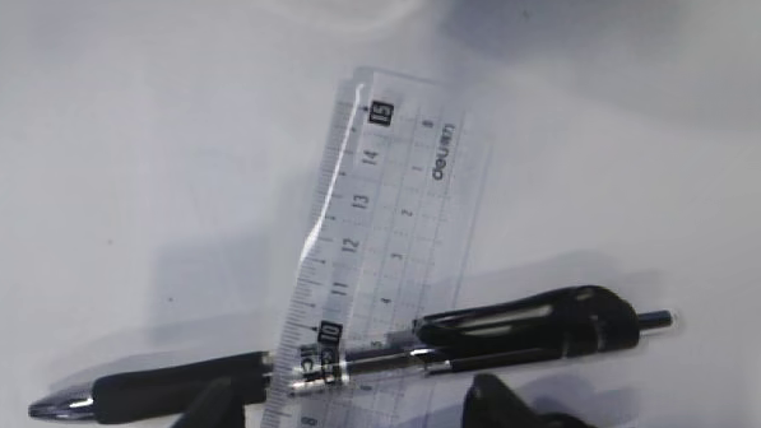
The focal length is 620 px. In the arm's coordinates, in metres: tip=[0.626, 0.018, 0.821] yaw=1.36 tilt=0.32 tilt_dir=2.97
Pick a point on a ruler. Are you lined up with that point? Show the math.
Ruler: pixel (405, 157)
Going straight down, the gripper lands at: (348, 361)
Error right in the picture ≈ 0.014 m
Error up in the picture ≈ 0.048 m
Picture right, in the arm's axes = (cos(yaw), sin(yaw)) = (cos(1.36), sin(1.36)) = (0.209, 0.978)
Picture up, in the arm's axes = (-sin(yaw), cos(yaw)) = (-0.978, 0.209)
Move = error right * picture right + error up * picture up = 0.014 * (0.209, 0.978) + 0.048 * (-0.978, 0.209) = (-0.044, 0.024) m
Target = tip + move = (0.626, 0.018) + (-0.044, 0.024) = (0.582, 0.042) m
Distance to move = sqrt((-0.044)^2 + 0.024^2) = 0.050 m
Lined up (within 0.02 m)? 0.050 >= 0.02, so no
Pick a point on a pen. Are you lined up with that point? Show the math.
Pen: pixel (578, 320)
Going straight down, the gripper lands at: (348, 361)
Error right in the picture ≈ 0.053 m
Error up in the picture ≈ 0.010 m
Picture right, in the arm's axes = (cos(yaw), sin(yaw)) = (cos(1.36), sin(1.36)) = (0.209, 0.978)
Picture up, in the arm's axes = (-sin(yaw), cos(yaw)) = (-0.978, 0.209)
Move = error right * picture right + error up * picture up = 0.053 * (0.209, 0.978) + 0.010 * (-0.978, 0.209) = (0.001, 0.054) m
Target = tip + move = (0.626, 0.018) + (0.001, 0.054) = (0.627, 0.072) m
Distance to move = sqrt(0.001^2 + 0.054^2) = 0.054 m
Lined up (within 0.02 m)? 0.054 >= 0.02, so no
